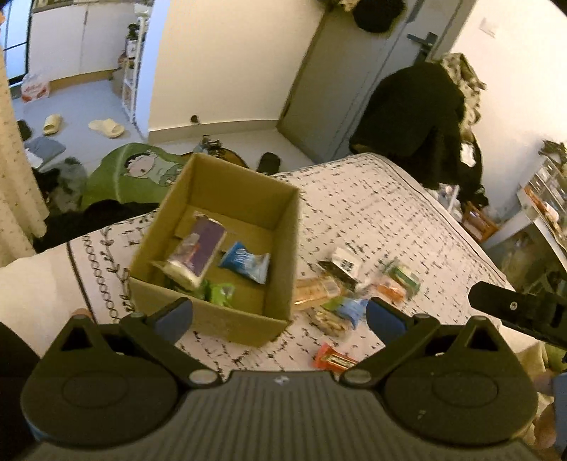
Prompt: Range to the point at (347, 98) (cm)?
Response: 131.4 cm.

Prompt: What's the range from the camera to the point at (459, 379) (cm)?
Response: Close to 4.8 cm.

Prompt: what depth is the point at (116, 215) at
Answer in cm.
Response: It's about 74.9 cm away.

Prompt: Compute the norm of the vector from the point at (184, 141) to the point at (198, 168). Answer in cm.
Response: 111.5 cm or so.

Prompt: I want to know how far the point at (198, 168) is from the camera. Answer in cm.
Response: Around 34.3 cm.

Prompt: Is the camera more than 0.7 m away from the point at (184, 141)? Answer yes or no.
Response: yes

